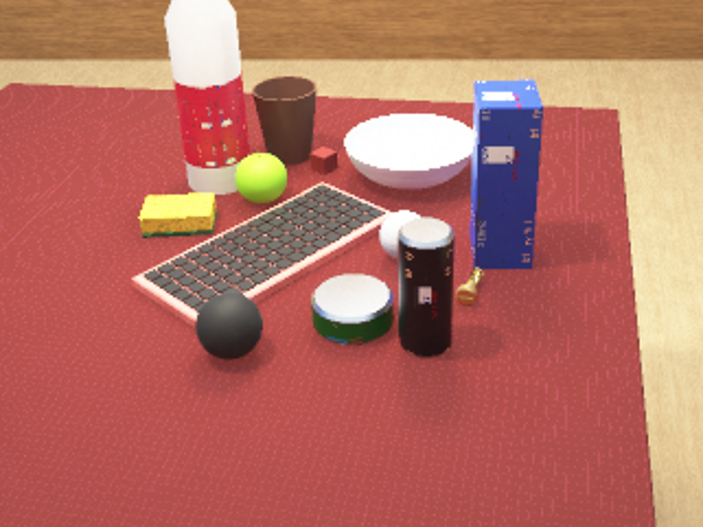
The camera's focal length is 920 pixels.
Guess how far the box located at (504, 173) is from the lens. Reply in plain English. -> In this image, the depth of the box located at (504, 173) is roughly 972 mm.
Does the ball located at (228, 326) appear closer to the camera than the keyboard located at (263, 250) in this picture? -> yep
In three-dimensional space, how far apart are the ball located at (228, 326) and the can located at (353, 309)? Reply in plain English. -> The real-world distance between the ball located at (228, 326) and the can located at (353, 309) is approximately 129 mm.
Which one is closer to the lens, the can located at (353, 309) or point (204, 16), in this image? Reply in plain English. -> Of the can located at (353, 309) and point (204, 16), the one in front from the camera's view is the can located at (353, 309).
distance from camera to point (211, 156)? Reply in plain English. -> Seen from the camera, point (211, 156) lies at a depth of 1180 mm.
Are the camera and point (371, 151) separated by more than 2900 mm? -> nope
camera to point (336, 116) distance pls
Reply in plain English. -> The distance between the camera and point (336, 116) comes out to 1410 mm.
